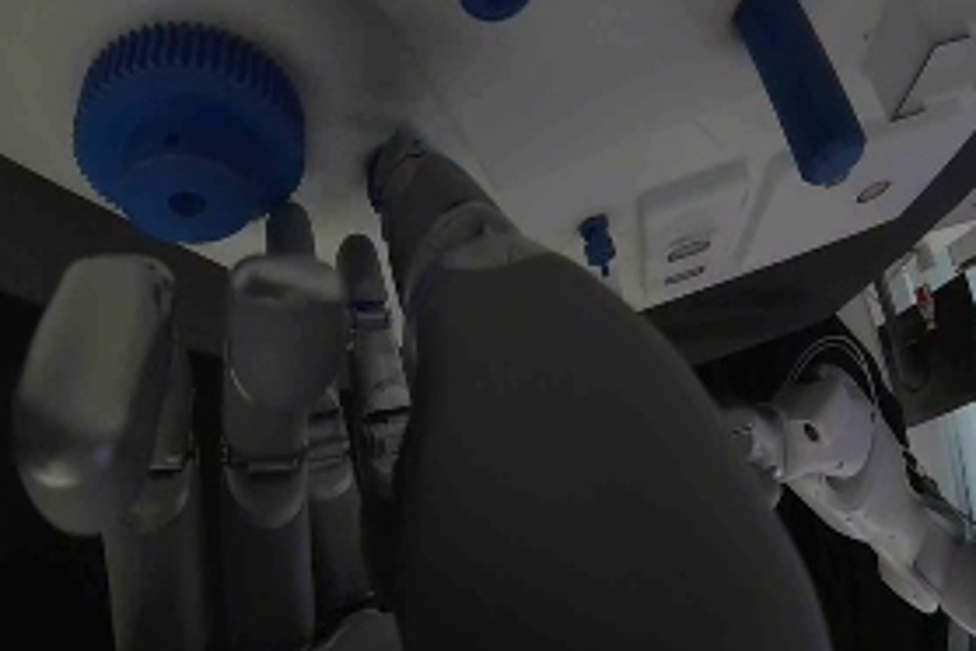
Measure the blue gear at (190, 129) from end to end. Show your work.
Real span ~ 4.9 cm
Endpoints: (190, 26), (190, 243)
Span in the image = 243 - 26 = 217 px
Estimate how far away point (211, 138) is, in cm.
9.5
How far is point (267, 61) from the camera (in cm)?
9.9
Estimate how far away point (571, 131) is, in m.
0.126
